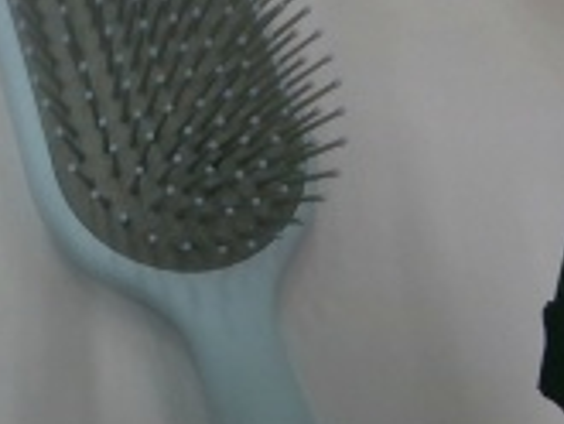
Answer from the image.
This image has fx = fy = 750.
Q: I want to know how far the spot at pixel (x=210, y=275) is from the camera.
A: 16.7 centimetres
B: 60.5 centimetres
C: 8.8 centimetres
D: 31.8 centimetres
A: A
Q: Tell me if the pale-blue hairbrush at (x=193, y=189) is nearer to the camera than 9 centimetres.
A: Yes
B: No
A: B
Q: Say which is more distant from the camera: the spot at pixel (x=111, y=329) or the spot at pixel (x=360, y=42).
A: the spot at pixel (x=111, y=329)
B: the spot at pixel (x=360, y=42)
A: B
Q: Please report the distance between the lens and the spot at pixel (x=59, y=234).
A: 11.2 centimetres
B: 16.1 centimetres
A: B
